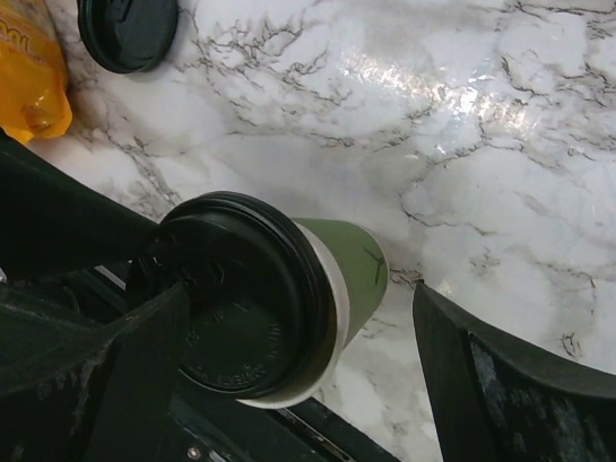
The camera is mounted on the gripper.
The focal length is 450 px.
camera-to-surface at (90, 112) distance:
0.400 m.
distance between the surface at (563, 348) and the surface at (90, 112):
0.408 m.
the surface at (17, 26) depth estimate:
0.357 m.
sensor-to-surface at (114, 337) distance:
0.101 m.
